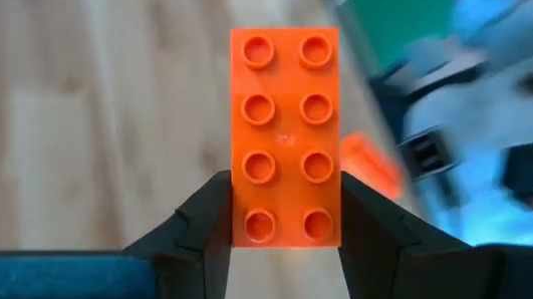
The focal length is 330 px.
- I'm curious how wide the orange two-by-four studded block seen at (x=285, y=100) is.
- approximately 3.0 cm
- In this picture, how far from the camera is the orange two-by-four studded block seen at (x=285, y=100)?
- approximately 9.0 cm
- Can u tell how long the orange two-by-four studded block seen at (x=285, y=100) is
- approximately 6.0 cm
